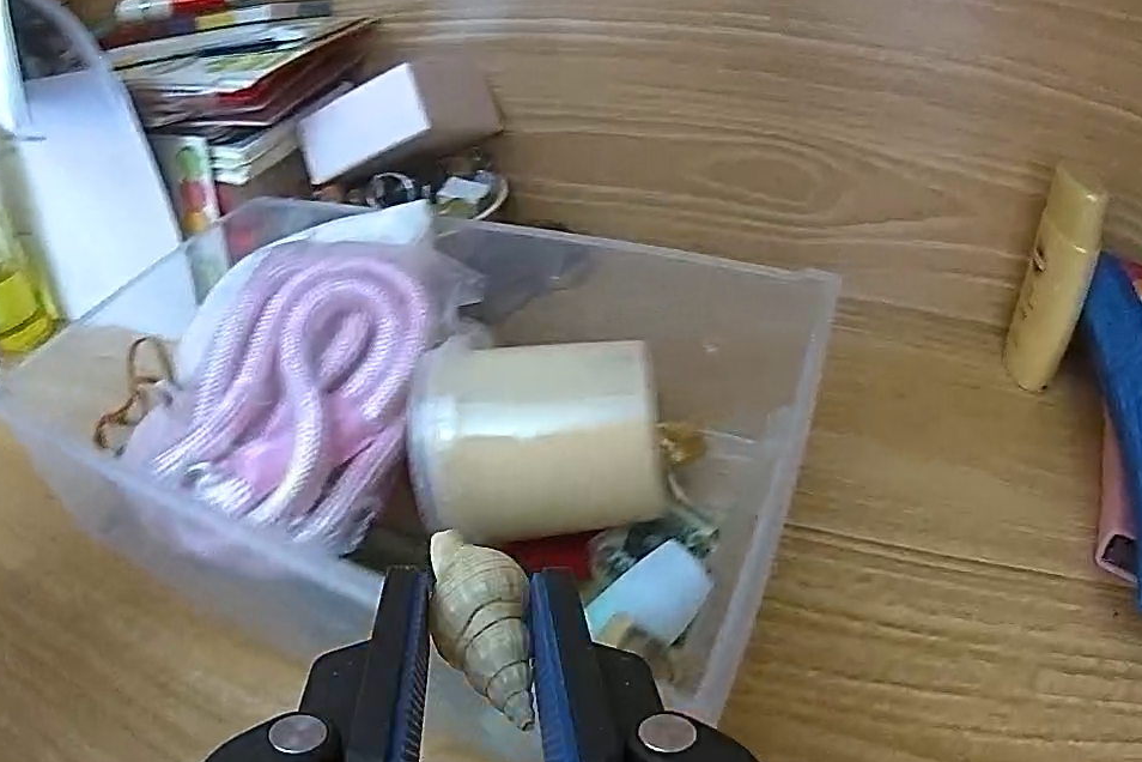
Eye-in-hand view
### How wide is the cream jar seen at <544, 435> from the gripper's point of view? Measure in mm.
67 mm

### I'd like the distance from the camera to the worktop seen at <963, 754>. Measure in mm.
161 mm

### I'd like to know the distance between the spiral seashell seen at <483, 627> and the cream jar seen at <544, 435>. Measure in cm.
8.8 cm

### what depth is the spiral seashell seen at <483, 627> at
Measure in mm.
112 mm

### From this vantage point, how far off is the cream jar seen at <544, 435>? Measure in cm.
19.4 cm

